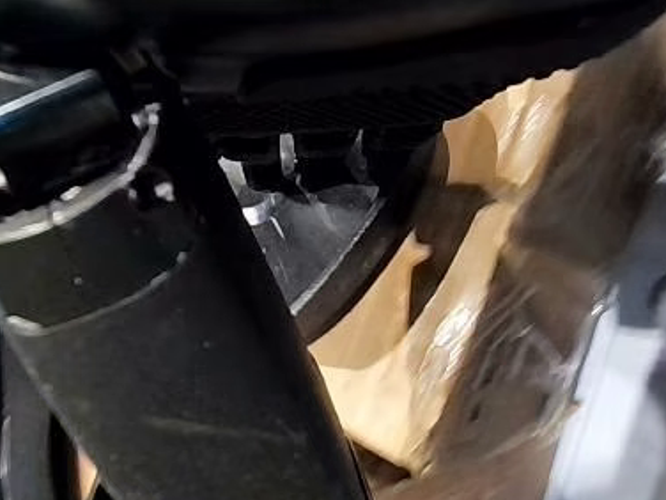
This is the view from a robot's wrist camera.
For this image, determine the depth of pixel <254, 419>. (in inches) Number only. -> 2
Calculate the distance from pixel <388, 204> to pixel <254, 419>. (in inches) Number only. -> 3
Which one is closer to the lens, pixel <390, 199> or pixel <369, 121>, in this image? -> pixel <369, 121>
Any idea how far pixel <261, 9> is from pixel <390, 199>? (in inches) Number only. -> 3
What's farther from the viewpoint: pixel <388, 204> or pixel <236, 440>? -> pixel <388, 204>
